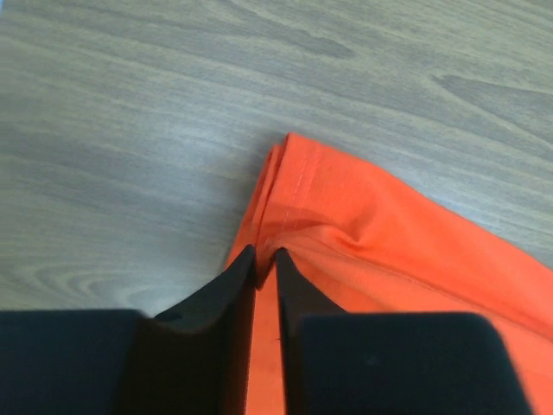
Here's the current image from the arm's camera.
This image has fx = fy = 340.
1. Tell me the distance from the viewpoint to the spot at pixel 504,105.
Around 20cm.
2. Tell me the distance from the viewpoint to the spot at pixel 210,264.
Around 19cm.
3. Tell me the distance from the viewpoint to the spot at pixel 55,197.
Around 18cm.
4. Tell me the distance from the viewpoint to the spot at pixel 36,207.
Around 18cm.
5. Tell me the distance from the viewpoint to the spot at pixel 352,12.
Around 19cm.
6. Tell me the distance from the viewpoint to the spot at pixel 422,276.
Around 20cm.
